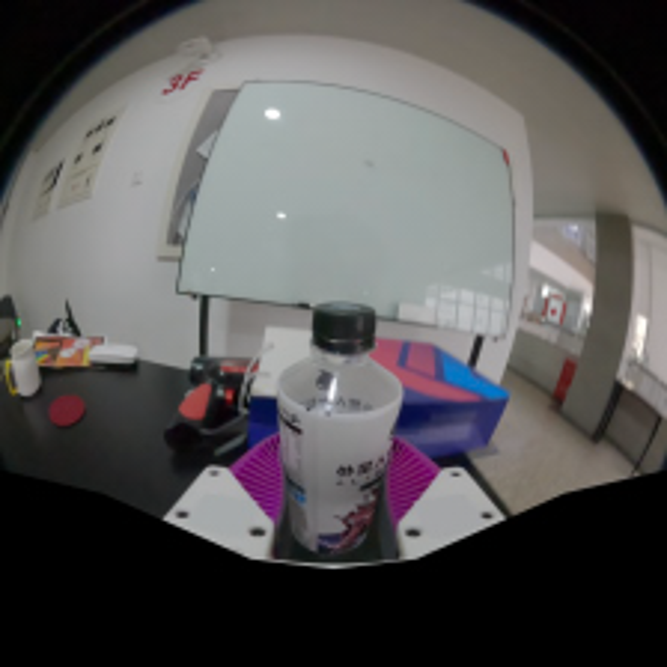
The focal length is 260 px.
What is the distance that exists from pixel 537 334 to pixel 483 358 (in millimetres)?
3599

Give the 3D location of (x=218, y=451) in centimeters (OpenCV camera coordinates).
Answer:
(-15.2, 15.7, 29.4)

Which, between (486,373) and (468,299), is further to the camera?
(486,373)

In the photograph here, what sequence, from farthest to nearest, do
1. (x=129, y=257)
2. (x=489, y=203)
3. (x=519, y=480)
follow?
1. (x=519, y=480)
2. (x=129, y=257)
3. (x=489, y=203)

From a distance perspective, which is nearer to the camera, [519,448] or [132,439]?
[132,439]

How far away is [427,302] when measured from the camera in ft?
2.713

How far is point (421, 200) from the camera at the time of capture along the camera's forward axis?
766 millimetres

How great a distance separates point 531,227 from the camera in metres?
1.231

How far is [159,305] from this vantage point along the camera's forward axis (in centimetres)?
112.0

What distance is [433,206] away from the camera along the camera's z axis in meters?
0.775

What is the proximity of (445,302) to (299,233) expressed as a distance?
0.532 metres

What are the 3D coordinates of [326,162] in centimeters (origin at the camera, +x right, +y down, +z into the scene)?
(-2.5, -54.6, 70.5)

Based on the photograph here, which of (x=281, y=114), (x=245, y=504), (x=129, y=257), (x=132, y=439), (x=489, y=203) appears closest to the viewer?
(x=245, y=504)

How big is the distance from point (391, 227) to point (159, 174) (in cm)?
121.9

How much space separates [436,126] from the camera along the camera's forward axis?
73.0 cm

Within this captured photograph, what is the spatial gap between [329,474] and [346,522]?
4.4 cm

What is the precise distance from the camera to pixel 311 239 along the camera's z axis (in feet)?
2.436

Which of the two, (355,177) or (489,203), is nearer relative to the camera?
(355,177)

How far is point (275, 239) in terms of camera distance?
0.727m

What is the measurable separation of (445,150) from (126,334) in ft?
5.912

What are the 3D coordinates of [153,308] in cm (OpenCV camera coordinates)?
(-94.6, -12.8, 111.8)

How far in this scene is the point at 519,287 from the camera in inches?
52.13

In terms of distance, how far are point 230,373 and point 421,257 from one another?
68.4cm
